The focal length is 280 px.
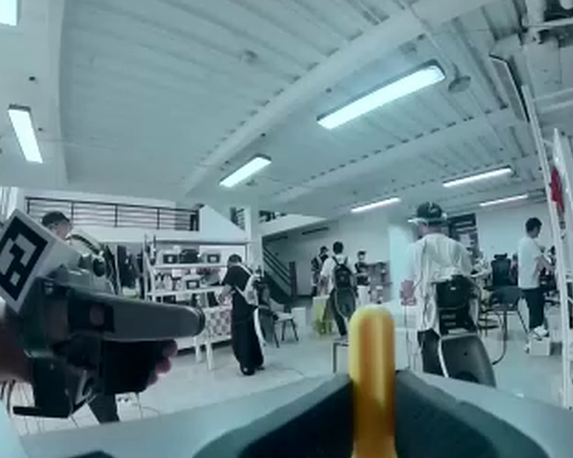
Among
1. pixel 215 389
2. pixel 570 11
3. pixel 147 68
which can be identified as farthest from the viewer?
pixel 215 389

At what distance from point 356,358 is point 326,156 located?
397.6 cm

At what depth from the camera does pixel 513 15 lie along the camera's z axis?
1.267 m

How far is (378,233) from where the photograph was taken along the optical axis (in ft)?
13.629

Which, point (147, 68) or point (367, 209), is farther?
point (367, 209)

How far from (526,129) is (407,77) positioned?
250.1 centimetres

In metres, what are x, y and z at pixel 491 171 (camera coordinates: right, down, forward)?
(2.958, -0.915, 3.286)

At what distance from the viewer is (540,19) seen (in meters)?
0.954

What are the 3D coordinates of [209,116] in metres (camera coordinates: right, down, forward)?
(-0.848, -1.170, 2.935)

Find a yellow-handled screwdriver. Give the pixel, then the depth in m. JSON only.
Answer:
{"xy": [370, 429], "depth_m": 0.090}

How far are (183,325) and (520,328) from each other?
4280mm

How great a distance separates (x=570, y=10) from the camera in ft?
2.651

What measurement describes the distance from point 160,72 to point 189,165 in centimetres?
188.4

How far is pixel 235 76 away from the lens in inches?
92.49

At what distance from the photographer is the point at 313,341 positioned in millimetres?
4248

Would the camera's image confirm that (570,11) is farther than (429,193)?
No

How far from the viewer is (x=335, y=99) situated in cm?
263.1

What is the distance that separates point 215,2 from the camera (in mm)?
1631
